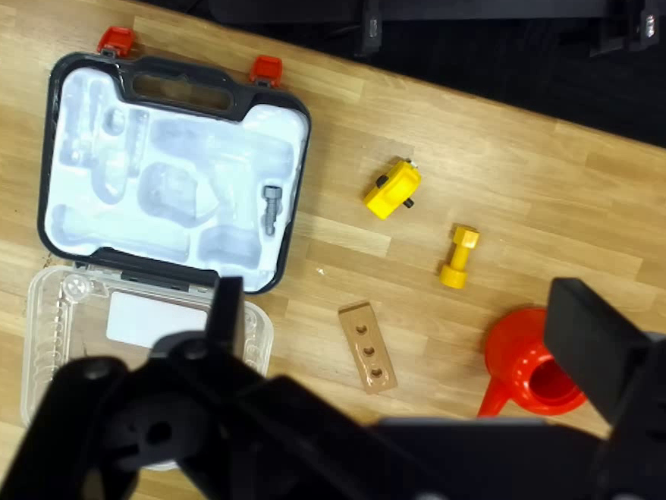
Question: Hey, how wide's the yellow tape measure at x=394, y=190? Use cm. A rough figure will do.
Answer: 5 centimeters

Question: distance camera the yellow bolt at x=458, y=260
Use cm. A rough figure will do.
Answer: 63 centimeters

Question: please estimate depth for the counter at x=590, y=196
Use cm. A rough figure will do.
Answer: 62 centimeters

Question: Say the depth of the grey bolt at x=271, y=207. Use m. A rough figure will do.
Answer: 0.60 meters

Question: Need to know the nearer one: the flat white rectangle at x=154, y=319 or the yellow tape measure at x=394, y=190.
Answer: The yellow tape measure

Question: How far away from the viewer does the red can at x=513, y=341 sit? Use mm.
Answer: 619 millimeters

